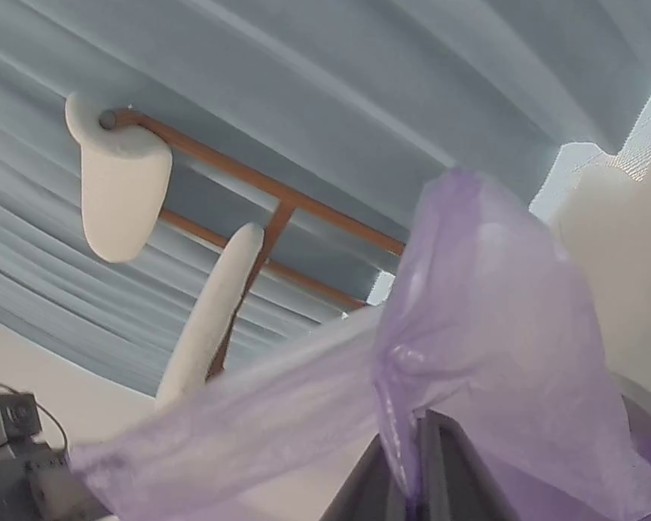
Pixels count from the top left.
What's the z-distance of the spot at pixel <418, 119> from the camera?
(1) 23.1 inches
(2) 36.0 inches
(1)
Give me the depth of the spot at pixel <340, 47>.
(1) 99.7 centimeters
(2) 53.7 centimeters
(2)
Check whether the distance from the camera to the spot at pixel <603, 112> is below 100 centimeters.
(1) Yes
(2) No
(1)
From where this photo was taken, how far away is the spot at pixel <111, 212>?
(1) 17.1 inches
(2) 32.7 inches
(2)
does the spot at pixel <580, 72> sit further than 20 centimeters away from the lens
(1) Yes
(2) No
(1)
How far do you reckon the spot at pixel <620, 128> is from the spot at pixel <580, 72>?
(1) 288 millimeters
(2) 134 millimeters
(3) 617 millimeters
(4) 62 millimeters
(2)
